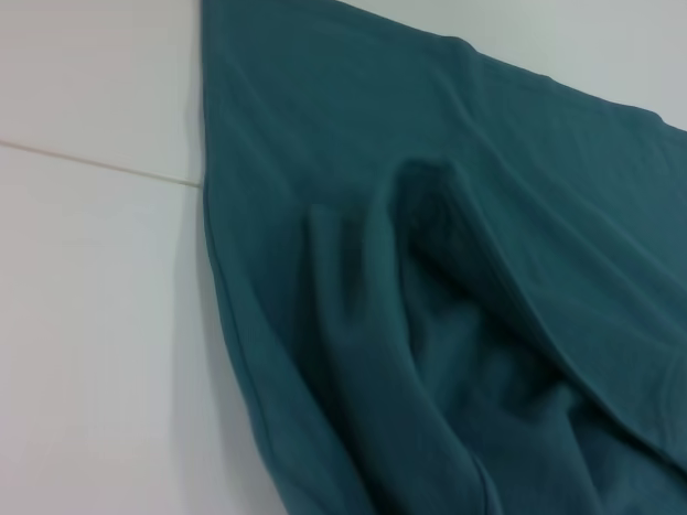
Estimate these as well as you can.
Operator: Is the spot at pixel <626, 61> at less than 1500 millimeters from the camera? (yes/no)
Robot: Yes.
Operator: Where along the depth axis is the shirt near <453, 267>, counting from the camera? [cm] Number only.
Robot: 30.5
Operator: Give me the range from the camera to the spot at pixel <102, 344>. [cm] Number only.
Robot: 22.3
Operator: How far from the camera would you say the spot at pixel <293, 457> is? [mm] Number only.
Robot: 217
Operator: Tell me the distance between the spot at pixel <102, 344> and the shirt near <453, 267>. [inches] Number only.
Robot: 6.1
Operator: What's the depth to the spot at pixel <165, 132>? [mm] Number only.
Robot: 302
